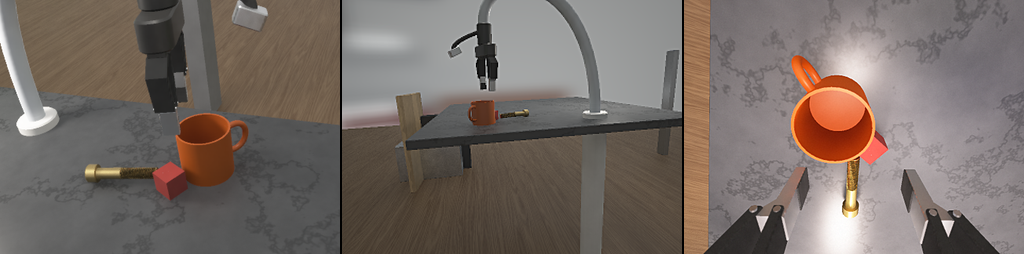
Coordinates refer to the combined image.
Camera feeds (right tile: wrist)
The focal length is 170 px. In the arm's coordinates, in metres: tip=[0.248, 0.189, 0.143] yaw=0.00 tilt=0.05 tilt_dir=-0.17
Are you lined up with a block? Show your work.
Block: at (874, 148)
Where the gripper would land: (852, 125)
Error right in the image ≈ 0.032 m
Error up in the image ≈ -0.022 m
Image right, in the arm's axes = (cos(yaw), sin(yaw)) = (cos(0.00), sin(0.00)) = (1.000, 0.000)
Image up, in the arm's axes = (-sin(yaw), cos(yaw)) = (0.000, 1.000)
Move = error right × image right + error up × image up = 0.032 × (1.000, 0.000) + (-0.022) × (0.000, 1.000) = (0.032, -0.022) m
Goal = tip + move = (0.248, 0.189) + (0.032, -0.022) = (0.280, 0.167) m
Distance to move = √(0.032² + (-0.022)²) = 0.039 m
Lined up (within 0.02 m)? 0.039 ≥ 0.02, so no
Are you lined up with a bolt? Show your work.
Bolt: at (851, 189)
Where the gripper would land: (852, 125)
Error right in the image ≈ 0.000 m
Error up in the image ≈ -0.110 m
Image right, in the arm's axes = (cos(yaw), sin(yaw)) = (cos(0.00), sin(0.00)) = (1.000, 0.000)
Image up, in the arm's axes = (-sin(yaw), cos(yaw)) = (0.000, 1.000)
Move = error right × image right + error up × image up = 0.000 × (1.000, 0.000) + (-0.110) × (0.000, 1.000) = (0.000, -0.110) m
Goal = tip + move = (0.248, 0.189) + (0.000, -0.110) = (0.248, 0.079) m
Distance to move = √(0.000² + (-0.110)²) = 0.110 m
Lined up (within 0.02 m)? 0.110 ≥ 0.02, so no
